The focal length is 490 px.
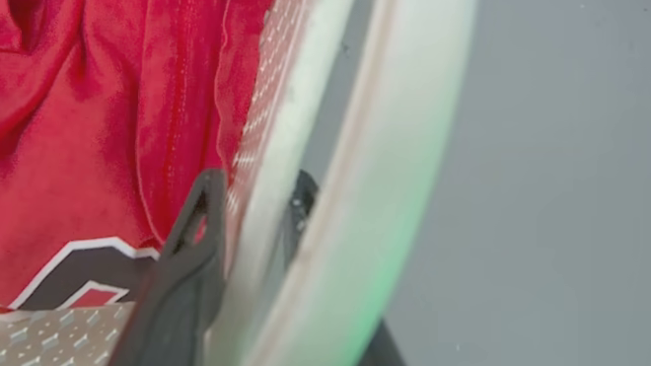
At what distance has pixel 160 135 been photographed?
0.179 m

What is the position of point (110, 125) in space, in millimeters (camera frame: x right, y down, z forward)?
(-82, -22, 175)

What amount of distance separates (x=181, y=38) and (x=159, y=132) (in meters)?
0.039

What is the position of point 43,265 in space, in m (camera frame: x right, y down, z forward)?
(-0.105, 0.031, 0.169)

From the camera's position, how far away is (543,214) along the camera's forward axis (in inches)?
10.97

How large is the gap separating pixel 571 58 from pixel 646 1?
5.5cm

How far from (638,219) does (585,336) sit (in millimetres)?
69

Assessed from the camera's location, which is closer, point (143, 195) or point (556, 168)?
point (143, 195)

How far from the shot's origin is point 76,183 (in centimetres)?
17.1

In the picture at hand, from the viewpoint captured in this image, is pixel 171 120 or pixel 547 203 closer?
pixel 171 120

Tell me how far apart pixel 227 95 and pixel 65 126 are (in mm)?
64

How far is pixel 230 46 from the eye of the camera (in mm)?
198

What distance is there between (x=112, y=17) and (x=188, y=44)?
32 mm

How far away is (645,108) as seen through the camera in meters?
0.287

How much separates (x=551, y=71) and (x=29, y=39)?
260 millimetres

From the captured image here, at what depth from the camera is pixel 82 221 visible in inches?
6.76

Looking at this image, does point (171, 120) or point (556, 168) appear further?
point (556, 168)

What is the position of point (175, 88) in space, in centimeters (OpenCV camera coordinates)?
(-5.9, -3.7, 18.2)

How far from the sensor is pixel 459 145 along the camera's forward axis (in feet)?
0.893

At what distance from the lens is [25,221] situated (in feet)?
0.547

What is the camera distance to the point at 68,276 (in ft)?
0.565
